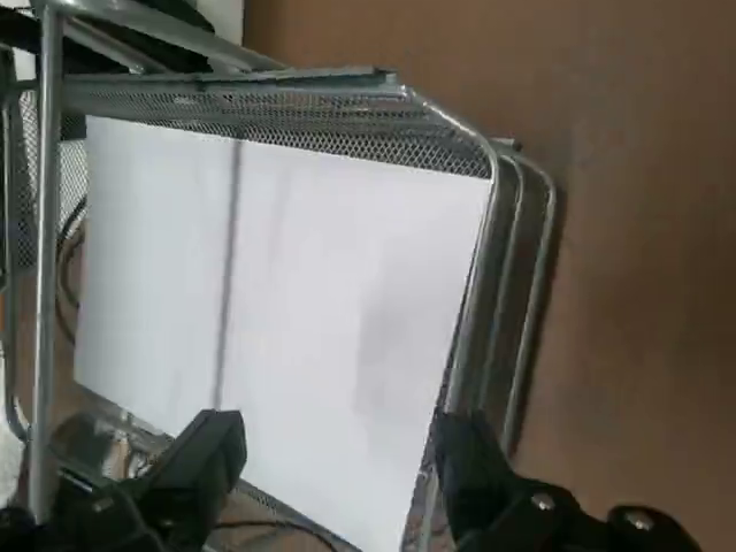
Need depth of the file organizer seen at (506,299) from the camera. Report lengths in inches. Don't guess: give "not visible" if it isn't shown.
About 10.8 inches
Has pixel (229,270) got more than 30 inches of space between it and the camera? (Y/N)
N
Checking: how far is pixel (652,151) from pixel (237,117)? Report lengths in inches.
About 11.1 inches
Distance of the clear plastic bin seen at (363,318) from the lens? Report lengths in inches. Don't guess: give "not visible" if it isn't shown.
not visible
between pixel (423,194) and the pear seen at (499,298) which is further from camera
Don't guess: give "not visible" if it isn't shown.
not visible
